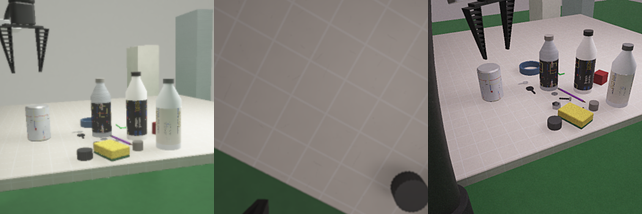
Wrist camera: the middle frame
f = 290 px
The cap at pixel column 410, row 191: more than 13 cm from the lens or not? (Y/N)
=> Y
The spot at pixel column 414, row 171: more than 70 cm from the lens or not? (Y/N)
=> N
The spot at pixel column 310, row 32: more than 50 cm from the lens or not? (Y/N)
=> N
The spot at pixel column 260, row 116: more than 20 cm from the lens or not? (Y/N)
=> Y
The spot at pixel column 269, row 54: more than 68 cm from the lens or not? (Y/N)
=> N
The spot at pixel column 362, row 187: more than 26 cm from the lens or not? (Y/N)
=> Y
